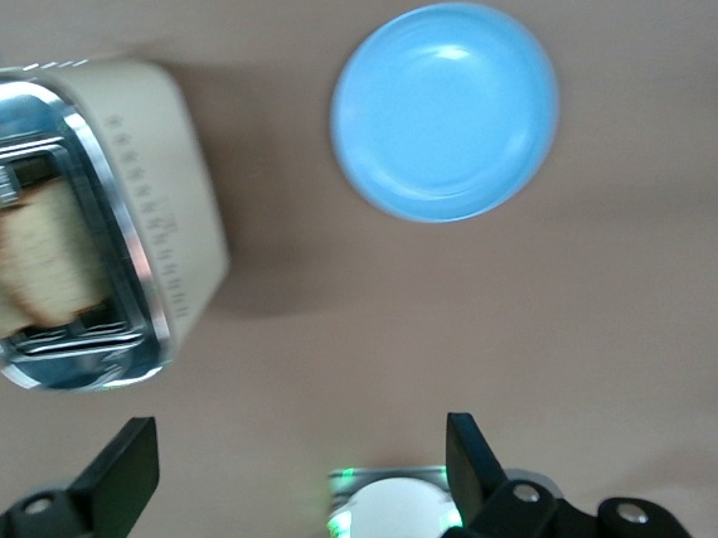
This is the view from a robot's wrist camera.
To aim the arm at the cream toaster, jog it 5 inches to the left and 2 inches up.
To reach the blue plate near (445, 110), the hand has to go right.
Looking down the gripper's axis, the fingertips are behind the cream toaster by 9 inches.
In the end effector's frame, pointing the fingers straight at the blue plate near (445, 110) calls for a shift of 4 inches to the right and 6 inches up.
